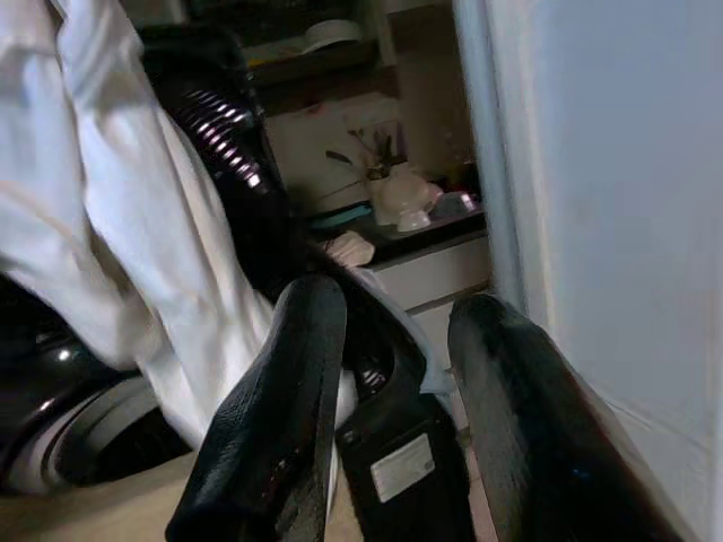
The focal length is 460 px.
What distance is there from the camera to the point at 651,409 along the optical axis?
30.1cm

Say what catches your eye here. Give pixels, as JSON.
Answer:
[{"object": "black washing machine", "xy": [384, 418]}]

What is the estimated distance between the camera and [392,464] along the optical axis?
438 mm

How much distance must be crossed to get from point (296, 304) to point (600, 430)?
0.176ft

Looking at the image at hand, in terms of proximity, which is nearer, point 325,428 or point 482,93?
point 325,428

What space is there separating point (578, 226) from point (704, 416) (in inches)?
5.30

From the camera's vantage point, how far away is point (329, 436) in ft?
0.234

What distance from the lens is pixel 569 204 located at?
0.320 metres

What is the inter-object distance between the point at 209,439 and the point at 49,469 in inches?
29.69

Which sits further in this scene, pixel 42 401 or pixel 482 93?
pixel 42 401

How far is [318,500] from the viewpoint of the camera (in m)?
0.066

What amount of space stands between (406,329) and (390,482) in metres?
0.172

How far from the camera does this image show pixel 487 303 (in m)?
0.094

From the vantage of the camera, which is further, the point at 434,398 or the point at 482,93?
the point at 434,398

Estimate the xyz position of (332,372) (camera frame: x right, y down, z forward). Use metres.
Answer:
(-0.005, 0.018, 0.076)

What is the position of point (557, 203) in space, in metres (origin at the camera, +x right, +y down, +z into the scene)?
(0.142, -0.045, 0.331)

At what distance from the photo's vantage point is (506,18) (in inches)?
11.97

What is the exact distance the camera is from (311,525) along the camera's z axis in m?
0.063
